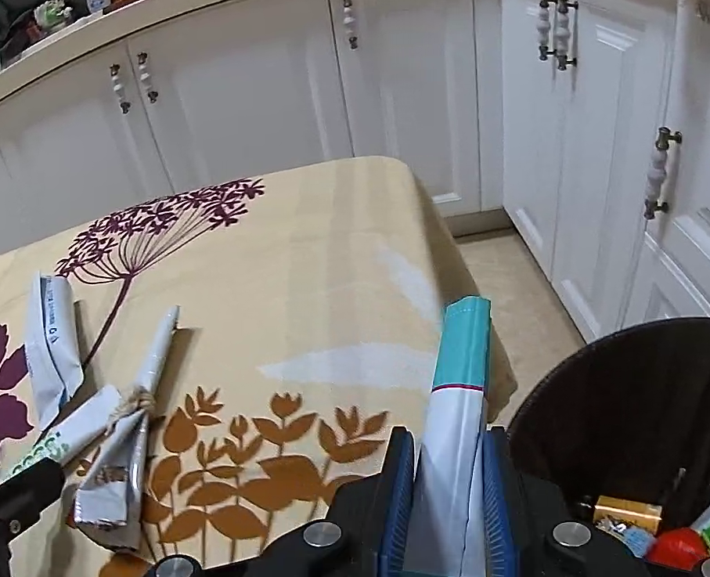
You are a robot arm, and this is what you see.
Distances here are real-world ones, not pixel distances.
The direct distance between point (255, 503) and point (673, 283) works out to 54.6 cm.
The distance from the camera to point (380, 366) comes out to 18.1 cm.
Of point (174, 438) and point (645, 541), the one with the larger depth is point (645, 541).
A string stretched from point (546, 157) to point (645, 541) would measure 75.0 cm.
